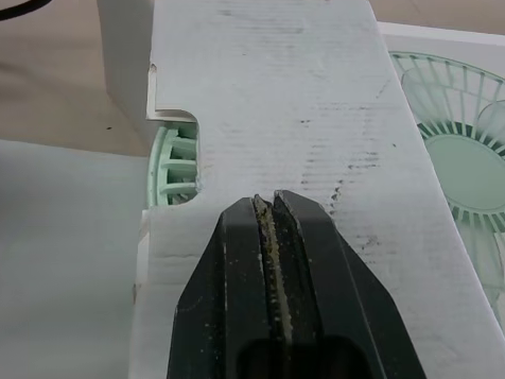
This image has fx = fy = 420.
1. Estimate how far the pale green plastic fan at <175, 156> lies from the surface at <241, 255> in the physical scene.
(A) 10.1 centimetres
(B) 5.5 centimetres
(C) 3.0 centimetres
B
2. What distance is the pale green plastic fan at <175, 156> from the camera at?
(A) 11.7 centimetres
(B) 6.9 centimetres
A
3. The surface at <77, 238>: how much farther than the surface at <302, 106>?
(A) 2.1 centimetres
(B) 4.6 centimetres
B
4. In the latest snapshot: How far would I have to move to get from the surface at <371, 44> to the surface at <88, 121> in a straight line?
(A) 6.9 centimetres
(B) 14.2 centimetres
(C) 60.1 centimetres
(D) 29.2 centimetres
B
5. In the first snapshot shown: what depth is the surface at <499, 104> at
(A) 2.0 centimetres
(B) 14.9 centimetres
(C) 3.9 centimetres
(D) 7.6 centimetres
B
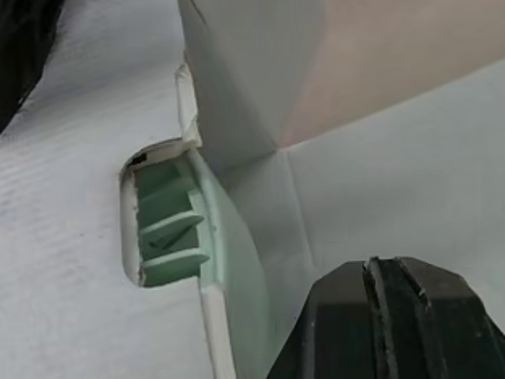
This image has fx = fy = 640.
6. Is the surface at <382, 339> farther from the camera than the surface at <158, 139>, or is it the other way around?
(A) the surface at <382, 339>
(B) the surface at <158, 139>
B
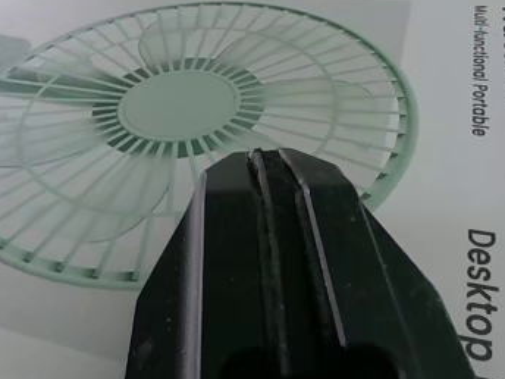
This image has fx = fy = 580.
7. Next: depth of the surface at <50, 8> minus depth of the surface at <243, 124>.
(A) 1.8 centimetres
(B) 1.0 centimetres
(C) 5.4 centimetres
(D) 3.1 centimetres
C
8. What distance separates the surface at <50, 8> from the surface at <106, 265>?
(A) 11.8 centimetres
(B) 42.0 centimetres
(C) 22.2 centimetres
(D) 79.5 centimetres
A
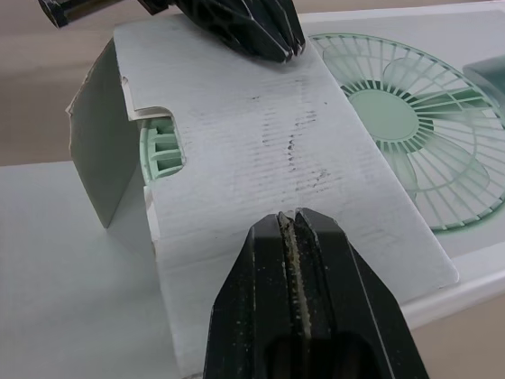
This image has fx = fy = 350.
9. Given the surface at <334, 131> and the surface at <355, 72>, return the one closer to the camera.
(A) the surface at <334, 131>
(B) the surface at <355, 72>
A
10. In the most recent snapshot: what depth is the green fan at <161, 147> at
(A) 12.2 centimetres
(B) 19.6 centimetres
A
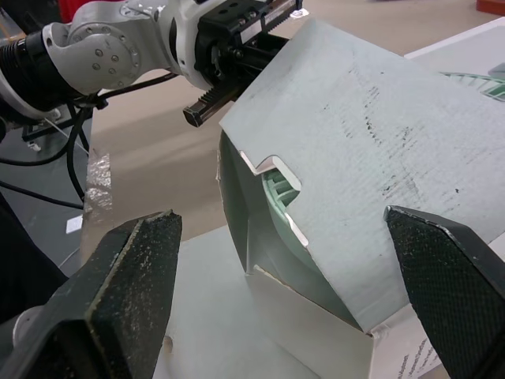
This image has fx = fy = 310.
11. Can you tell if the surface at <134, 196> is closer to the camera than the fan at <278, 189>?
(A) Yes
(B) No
B
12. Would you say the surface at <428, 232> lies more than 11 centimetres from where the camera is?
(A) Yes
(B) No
B
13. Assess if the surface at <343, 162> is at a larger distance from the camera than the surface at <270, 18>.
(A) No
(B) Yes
A
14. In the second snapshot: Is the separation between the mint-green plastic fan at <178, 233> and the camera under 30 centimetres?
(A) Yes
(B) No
A
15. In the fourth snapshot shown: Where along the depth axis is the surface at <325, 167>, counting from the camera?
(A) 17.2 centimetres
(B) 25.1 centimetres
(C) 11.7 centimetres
C
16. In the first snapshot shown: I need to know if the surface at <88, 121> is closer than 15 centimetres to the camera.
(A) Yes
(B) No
B
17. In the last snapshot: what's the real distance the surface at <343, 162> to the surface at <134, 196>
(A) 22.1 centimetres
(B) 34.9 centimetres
A
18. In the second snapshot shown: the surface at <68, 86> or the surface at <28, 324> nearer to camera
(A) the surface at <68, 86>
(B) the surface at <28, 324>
B
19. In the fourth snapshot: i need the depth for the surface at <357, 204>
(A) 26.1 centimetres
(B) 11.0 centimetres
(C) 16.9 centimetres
B
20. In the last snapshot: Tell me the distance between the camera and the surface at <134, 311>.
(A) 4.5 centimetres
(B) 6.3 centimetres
B
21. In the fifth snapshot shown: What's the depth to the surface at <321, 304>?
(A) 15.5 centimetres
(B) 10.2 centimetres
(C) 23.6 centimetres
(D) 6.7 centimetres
B
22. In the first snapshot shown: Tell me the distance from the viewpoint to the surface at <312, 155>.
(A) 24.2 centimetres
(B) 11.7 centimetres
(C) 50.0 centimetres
B
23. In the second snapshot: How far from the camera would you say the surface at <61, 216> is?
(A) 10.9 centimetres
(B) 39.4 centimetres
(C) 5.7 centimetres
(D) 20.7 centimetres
A
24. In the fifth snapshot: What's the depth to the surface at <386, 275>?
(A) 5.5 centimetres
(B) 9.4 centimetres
B
